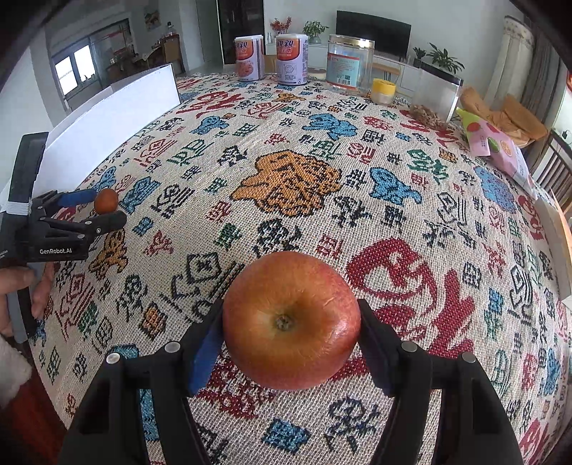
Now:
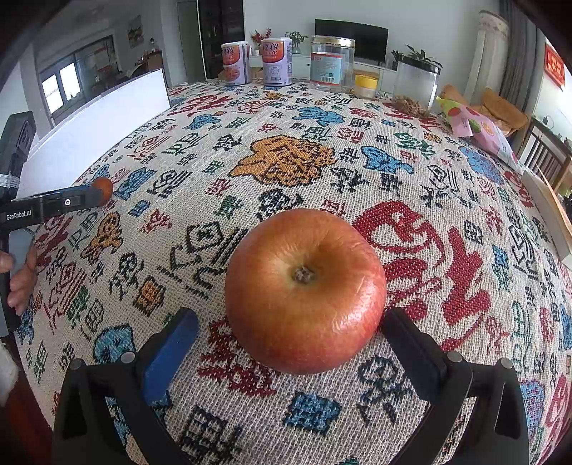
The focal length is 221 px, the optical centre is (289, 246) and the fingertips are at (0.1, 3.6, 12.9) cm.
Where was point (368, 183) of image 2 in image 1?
[370, 217]
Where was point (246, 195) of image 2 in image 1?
[245, 223]
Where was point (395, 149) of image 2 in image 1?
[406, 172]
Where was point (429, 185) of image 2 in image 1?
[436, 218]
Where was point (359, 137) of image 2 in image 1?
[369, 156]
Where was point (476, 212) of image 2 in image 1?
[479, 253]
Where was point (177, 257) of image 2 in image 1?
[178, 286]
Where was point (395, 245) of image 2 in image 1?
[387, 291]
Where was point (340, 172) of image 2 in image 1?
[343, 203]
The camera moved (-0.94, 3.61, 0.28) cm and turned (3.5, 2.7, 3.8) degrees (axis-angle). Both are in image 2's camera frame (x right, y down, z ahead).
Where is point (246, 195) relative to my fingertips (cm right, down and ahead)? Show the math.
Same point in image 1: (245, 223)
Lens distortion: small
With the camera's turn undone = (245, 223) rotated by (-3.5, -2.7, -3.8) degrees = (233, 240)
Disparity in y = 240 - 195 = 45 px
Pixels from centre = 240 - 246 = -6 px
Depth = (focal length · move down - pixels from centre · move ahead) / disparity = (221 · 3.61 - (-6) · 0.28) / 45 = (797.81 - (-1.68)) / 45 = 799.49 / 45 = 17.8 cm
Right of the camera ≈ -3.6 cm
Down from the camera ≈ -4.3 cm
Offset = (right, down, depth) - fingertips = (-3.6, -4.3, 17.8) - (0.1, 3.6, 12.9) = (-3.7, -7.9, 4.9) cm
If I closed now, would that point be between the fingertips? no
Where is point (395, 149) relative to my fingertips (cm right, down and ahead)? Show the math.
Same point in image 1: (406, 172)
Lens distortion: too large to triangulate
Depth by eye ≈ 22.1 cm
Right of the camera ≈ 12.5 cm
Down from the camera ≈ -11.5 cm
Offset = (right, down, depth) - fingertips = (12.5, -11.5, 22.1) - (0.1, 3.6, 12.9) = (12.4, -15.1, 9.2) cm
If I closed now, would that point be between the fingertips? no
